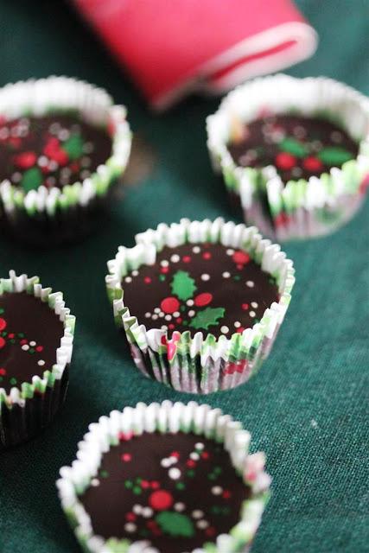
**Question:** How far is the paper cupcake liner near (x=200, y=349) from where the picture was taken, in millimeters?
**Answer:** 252 millimeters

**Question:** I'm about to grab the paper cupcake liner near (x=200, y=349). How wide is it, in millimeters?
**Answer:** 38 millimeters

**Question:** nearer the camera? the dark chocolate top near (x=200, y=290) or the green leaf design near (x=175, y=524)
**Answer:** the green leaf design

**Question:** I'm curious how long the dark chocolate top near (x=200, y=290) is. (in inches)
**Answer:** 1.3 inches

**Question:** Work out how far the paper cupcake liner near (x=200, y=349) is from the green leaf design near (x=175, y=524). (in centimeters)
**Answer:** 3.9 centimeters

